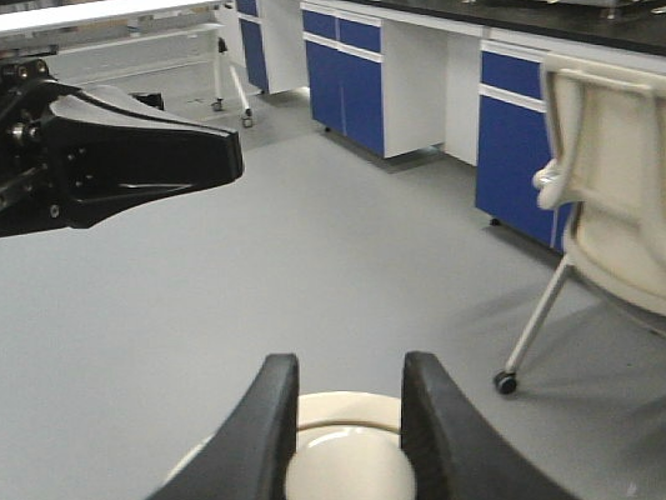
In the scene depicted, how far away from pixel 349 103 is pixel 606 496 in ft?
7.027

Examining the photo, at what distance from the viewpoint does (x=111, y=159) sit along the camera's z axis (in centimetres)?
25.8

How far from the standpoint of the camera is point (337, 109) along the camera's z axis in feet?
10.201

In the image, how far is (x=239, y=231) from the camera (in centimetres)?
246.6

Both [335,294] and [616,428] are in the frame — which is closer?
[616,428]

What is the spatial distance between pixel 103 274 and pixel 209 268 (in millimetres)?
383

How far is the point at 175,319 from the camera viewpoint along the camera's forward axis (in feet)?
6.420

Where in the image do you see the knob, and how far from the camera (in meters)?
[350,499], 0.091 meters

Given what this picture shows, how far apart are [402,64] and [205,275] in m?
1.245

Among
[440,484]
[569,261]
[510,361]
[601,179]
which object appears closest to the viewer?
[440,484]

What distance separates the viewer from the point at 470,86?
2.660m

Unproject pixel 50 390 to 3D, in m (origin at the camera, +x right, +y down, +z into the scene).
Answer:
(-0.761, 0.380, 1.706)

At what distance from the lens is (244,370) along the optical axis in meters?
1.711

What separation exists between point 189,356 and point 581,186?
1.164m

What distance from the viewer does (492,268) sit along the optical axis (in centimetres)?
207.5

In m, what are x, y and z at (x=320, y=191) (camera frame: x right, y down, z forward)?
(-0.055, -0.260, 2.748)

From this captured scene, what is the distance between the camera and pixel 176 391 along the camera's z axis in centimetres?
165.5

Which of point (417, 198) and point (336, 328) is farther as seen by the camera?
point (417, 198)
